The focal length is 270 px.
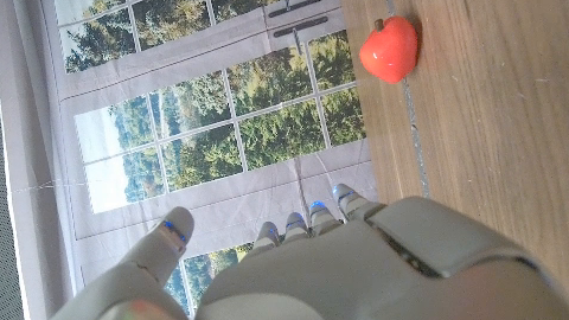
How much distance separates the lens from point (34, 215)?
0.63 metres

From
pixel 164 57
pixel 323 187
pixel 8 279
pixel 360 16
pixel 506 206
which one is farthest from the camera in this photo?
pixel 8 279

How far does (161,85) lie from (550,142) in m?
0.68

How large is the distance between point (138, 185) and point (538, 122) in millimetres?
694

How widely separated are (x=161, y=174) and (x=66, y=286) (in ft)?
1.14

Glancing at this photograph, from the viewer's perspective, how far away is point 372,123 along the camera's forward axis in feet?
1.70

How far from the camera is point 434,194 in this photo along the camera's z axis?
30.9 centimetres

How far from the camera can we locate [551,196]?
15.6 cm

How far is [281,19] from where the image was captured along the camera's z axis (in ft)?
2.05

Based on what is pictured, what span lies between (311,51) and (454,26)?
16.48 inches

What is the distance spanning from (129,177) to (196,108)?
223 millimetres

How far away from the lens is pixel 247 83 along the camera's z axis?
0.62m

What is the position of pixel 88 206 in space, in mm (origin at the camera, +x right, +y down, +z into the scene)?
(-481, 107, 638)

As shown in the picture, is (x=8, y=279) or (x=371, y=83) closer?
(x=371, y=83)

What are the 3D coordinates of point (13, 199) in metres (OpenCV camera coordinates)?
(-0.656, 0.089, 0.629)

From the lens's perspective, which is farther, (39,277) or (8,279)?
(8,279)

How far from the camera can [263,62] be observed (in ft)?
2.05

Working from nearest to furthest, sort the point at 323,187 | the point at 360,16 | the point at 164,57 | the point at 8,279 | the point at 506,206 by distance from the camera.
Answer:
the point at 506,206, the point at 360,16, the point at 323,187, the point at 164,57, the point at 8,279

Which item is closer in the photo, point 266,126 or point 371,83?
point 371,83

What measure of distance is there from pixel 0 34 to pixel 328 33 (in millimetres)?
810

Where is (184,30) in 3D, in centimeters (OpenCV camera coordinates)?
(-24.1, -28.4, 65.0)

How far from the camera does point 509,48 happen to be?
0.17 m

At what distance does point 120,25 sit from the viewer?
2.197ft
